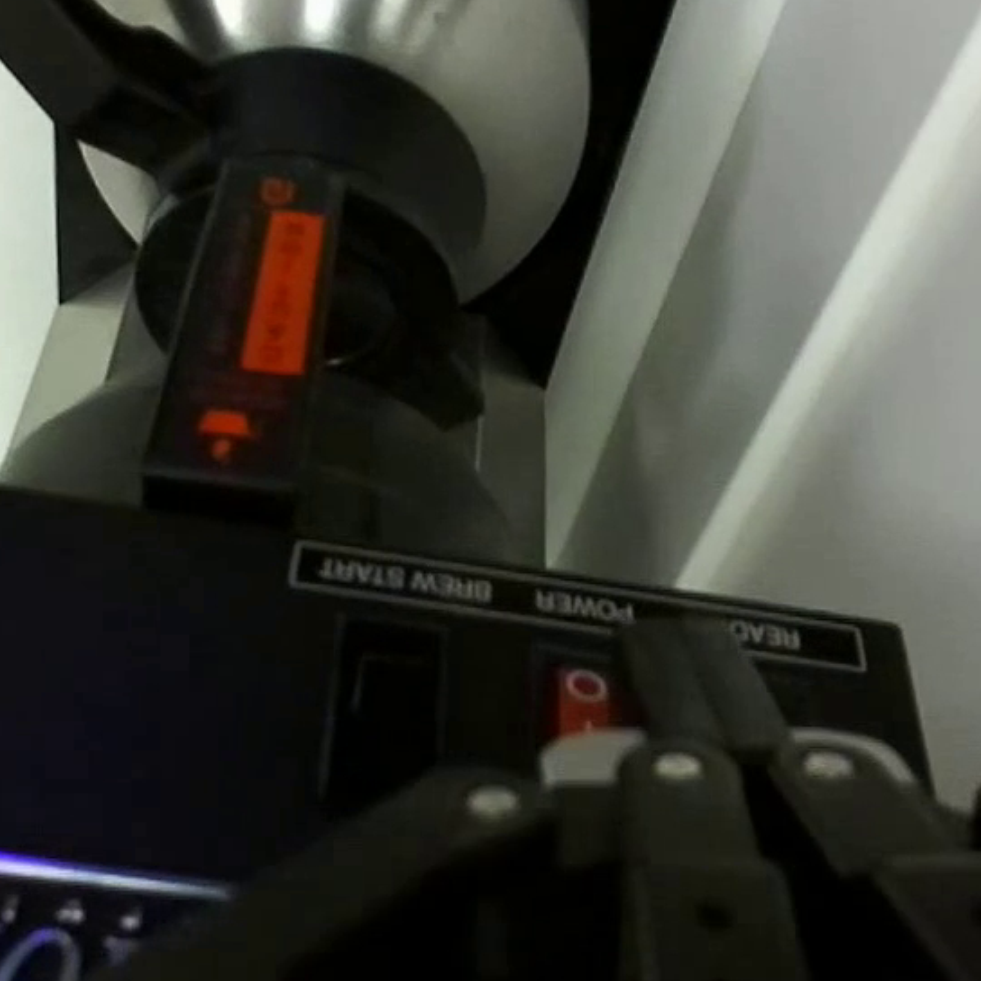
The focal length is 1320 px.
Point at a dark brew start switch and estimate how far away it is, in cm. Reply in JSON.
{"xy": [385, 709], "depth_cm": 18.8}
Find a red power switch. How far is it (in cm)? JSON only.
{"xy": [581, 698], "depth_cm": 19.6}
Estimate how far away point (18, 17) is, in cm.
31.4
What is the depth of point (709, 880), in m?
0.102
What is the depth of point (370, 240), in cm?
35.2
